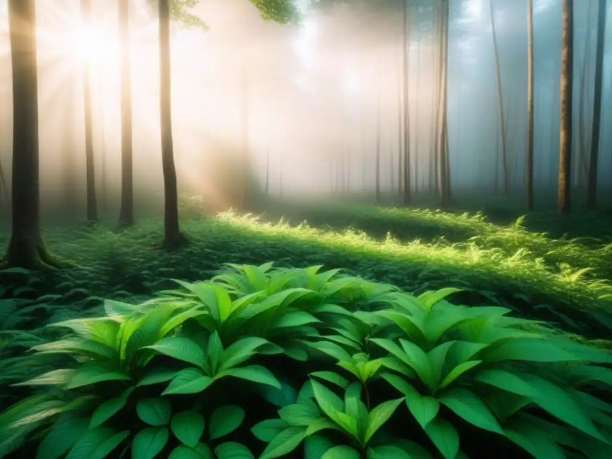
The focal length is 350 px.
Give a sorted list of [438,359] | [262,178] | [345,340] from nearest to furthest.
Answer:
[438,359], [345,340], [262,178]

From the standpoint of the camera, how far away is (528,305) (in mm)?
5504

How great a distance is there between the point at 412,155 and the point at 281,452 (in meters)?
67.6

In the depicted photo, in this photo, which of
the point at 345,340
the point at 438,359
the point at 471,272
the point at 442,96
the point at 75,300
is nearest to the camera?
the point at 438,359

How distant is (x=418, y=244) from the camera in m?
10.4

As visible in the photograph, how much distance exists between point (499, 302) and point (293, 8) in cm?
830

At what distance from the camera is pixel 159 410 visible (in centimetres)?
146

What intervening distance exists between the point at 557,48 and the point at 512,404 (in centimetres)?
4769

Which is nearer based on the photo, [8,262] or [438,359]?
[438,359]

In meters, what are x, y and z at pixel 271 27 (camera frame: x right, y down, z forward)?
(-2.15, -12.63, 22.00)

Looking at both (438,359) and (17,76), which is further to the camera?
(17,76)

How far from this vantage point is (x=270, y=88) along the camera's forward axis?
25.4 metres

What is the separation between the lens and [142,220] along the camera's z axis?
13109mm

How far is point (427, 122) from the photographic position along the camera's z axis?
48.9 metres

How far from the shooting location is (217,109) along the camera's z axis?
77.4ft

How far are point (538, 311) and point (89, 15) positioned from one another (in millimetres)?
16966

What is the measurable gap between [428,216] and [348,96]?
29.2 metres

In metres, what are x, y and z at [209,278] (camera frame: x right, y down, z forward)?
(-1.92, 0.97, 6.98)

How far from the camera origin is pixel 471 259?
7457 millimetres

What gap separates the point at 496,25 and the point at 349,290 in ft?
163

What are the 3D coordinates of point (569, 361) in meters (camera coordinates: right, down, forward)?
(1.37, 0.69, 1.83)

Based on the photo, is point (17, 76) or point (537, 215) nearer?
point (17, 76)

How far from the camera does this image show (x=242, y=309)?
1928mm
